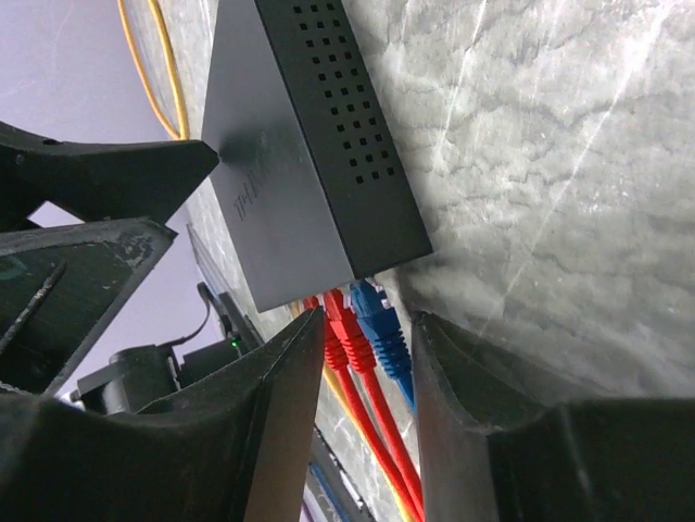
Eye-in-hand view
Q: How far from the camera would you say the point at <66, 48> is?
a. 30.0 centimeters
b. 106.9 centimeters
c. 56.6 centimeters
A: c
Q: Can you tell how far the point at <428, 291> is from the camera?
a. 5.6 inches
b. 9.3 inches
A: a
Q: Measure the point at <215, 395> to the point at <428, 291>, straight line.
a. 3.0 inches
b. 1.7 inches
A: a
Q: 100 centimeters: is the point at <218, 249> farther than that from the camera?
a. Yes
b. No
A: b
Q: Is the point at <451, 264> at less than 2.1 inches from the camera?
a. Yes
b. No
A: b
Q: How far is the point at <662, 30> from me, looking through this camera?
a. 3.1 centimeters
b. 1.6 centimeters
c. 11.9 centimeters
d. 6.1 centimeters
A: d
